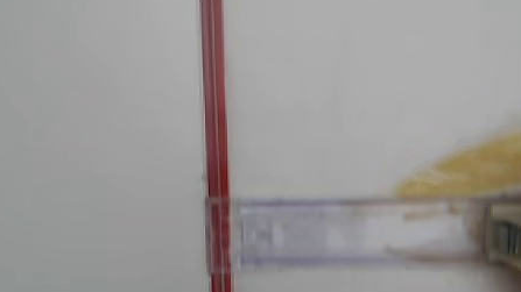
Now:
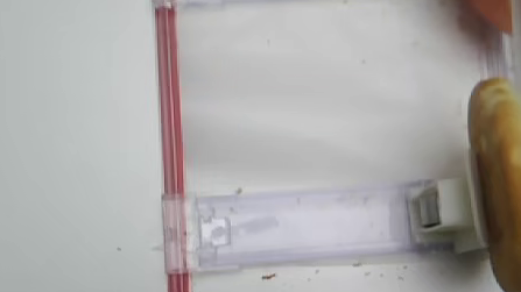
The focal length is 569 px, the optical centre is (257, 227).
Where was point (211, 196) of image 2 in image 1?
out of view
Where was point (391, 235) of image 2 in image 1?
out of view
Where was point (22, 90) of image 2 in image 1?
out of view
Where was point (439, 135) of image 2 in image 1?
out of view
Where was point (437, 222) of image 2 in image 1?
out of view
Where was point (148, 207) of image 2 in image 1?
out of view
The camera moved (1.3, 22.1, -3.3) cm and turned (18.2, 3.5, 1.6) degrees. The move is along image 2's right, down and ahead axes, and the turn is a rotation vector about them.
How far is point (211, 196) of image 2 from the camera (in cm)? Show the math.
In image 1: out of view, so can't triangulate
Estimated depth ≈ 28.6 cm
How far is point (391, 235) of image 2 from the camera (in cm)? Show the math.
In image 1: out of view, so can't triangulate
Estimated depth ≈ 28.3 cm
